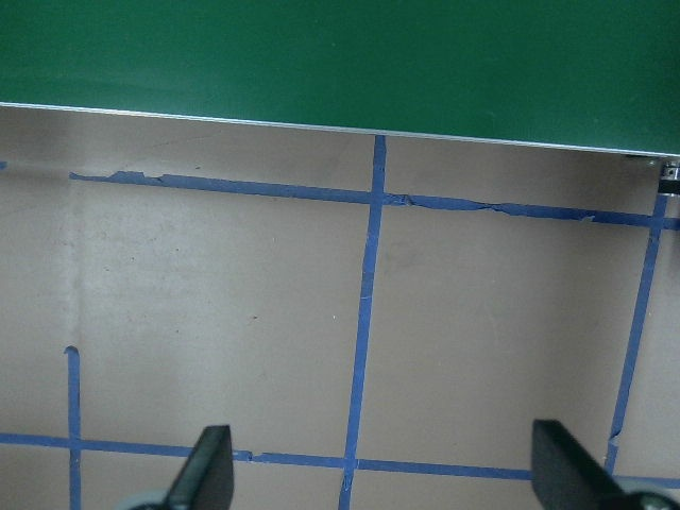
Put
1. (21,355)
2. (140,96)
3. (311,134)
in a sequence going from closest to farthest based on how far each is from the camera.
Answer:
(140,96) < (311,134) < (21,355)

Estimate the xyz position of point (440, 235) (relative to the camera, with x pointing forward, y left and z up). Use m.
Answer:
(0.413, -0.083, 0.018)

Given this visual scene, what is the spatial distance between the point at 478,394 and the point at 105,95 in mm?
379

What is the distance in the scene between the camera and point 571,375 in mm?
438

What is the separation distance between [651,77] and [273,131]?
0.270 m

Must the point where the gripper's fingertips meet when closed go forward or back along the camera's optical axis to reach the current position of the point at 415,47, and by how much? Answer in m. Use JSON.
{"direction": "forward", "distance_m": 0.160}

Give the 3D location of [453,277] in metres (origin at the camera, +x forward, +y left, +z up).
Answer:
(0.420, -0.095, -0.018)

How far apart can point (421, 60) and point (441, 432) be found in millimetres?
317

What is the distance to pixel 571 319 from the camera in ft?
1.405

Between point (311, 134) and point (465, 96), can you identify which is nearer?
point (465, 96)

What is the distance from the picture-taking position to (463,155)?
1.313 feet

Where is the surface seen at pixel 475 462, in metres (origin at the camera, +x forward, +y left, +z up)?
(0.454, -0.124, -0.190)

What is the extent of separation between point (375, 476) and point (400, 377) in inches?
3.93

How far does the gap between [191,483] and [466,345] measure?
0.351 meters

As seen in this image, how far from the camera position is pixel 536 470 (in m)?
0.143

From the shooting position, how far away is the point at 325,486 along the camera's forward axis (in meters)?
0.457

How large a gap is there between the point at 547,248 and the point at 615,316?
0.290ft

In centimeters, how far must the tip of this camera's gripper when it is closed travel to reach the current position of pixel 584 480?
6.5

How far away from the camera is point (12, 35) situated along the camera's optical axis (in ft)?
1.039

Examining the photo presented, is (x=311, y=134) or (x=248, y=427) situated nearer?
(x=311, y=134)

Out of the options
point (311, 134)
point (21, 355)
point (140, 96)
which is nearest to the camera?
point (140, 96)

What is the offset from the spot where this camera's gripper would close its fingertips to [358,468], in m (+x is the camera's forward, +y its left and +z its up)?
(0.293, -0.004, -0.137)

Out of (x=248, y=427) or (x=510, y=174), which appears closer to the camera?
(x=510, y=174)

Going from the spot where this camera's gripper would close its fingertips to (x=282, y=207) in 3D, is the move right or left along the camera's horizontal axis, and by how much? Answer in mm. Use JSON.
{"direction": "left", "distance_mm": 61}

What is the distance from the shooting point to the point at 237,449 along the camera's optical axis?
44.9 centimetres

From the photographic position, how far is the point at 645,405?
44.5 centimetres

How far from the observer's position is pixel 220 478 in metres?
0.133
